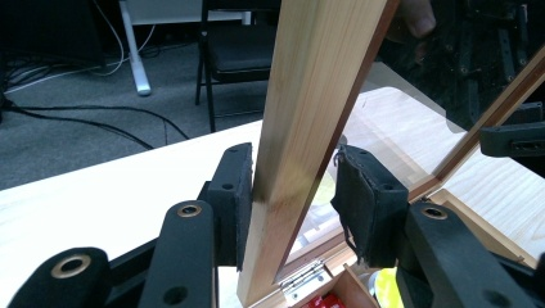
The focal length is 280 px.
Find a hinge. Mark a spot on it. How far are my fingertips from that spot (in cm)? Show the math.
Where the fingertips would meet: at (296, 172), depth: about 11.4 cm
Hinge: at (303, 282), depth: about 19.7 cm
Forward = object depth - fingertip depth = 19.7 - 11.4 = 8.3 cm
Right of the fingertips: about 1.3 cm
Down from the fingertips: about 8.4 cm
Distance = sqrt(forward^2 + right^2 + down^2) = sqrt(8.3^2 + 1.3^2 + 8.4^2) = 11.9 cm
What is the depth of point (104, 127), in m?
1.309
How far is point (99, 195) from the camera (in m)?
0.314
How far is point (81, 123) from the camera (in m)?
1.310
